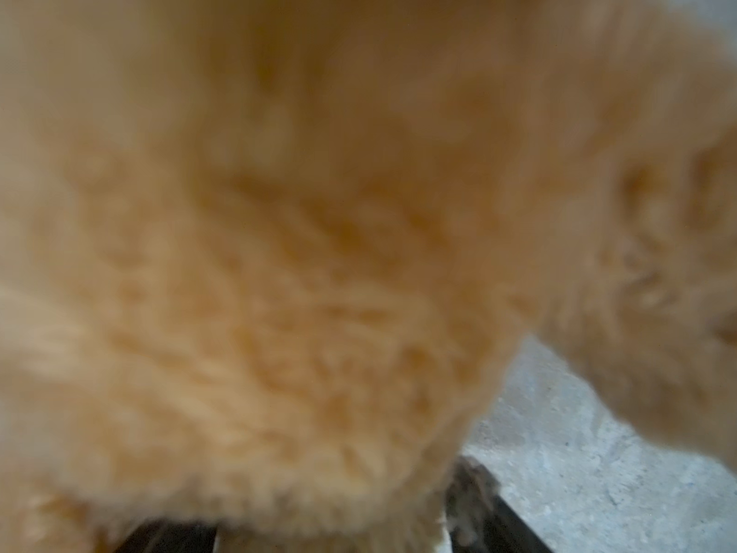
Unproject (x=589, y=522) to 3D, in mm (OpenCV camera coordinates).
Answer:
(91, 96, 136)

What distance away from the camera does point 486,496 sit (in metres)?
0.078

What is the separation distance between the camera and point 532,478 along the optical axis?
134mm

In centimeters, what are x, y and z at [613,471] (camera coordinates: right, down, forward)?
(10.0, 7.6, 13.8)

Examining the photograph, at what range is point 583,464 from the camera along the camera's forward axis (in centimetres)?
13.7

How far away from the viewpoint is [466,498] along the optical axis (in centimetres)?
8.0

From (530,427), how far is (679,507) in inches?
2.70

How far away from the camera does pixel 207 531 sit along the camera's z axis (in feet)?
0.223

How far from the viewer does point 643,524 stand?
13.9 centimetres

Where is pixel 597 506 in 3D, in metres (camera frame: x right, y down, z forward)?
(0.094, 0.090, 0.137)

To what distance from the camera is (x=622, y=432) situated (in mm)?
139

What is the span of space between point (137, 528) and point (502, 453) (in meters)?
0.130

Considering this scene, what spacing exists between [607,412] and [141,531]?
167 mm

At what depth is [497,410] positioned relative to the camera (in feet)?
0.438

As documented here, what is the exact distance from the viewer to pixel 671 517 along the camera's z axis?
0.460ft
